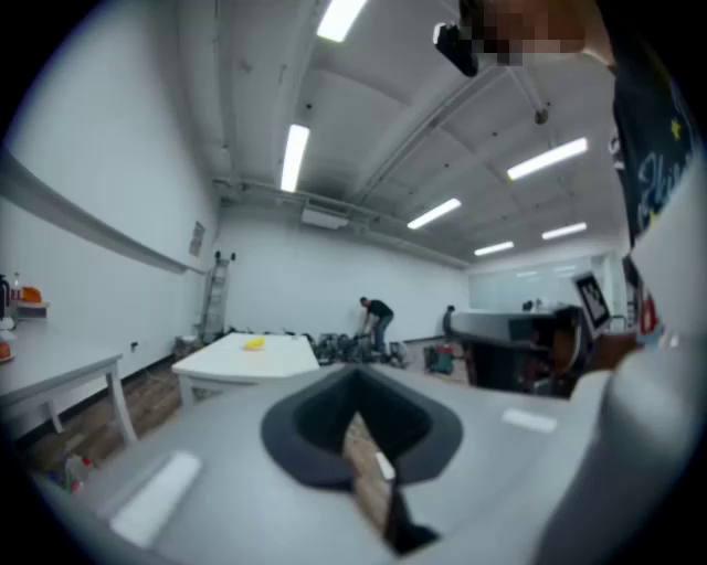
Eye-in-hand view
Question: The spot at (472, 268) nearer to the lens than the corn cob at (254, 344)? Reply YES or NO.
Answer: NO

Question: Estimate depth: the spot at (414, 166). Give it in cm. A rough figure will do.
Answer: 271 cm

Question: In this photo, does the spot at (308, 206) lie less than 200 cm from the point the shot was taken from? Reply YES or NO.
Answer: NO

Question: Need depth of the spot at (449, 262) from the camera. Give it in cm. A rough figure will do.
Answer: 592 cm

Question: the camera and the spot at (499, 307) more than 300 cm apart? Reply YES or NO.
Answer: YES

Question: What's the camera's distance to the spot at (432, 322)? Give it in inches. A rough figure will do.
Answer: 202 in

